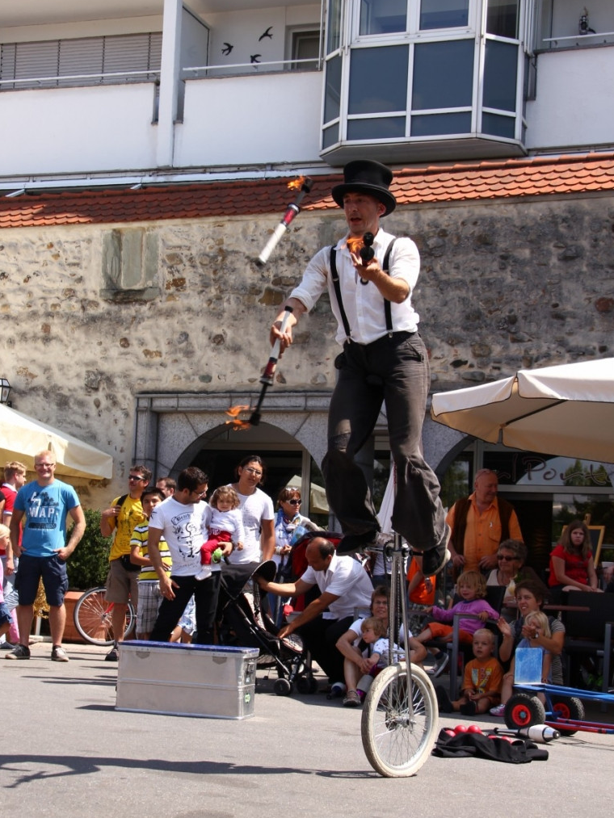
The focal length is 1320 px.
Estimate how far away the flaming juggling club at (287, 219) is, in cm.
515.6
